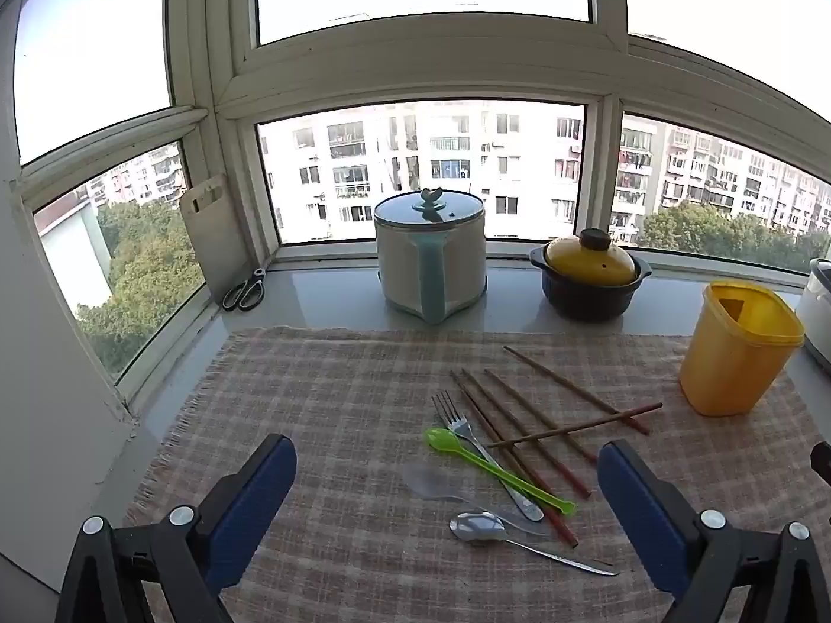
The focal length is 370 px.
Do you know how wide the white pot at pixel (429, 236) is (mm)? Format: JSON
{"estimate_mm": 157}
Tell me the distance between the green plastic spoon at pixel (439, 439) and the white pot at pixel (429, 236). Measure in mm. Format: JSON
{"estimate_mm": 251}
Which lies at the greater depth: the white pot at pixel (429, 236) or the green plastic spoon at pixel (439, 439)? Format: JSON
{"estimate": "white pot"}
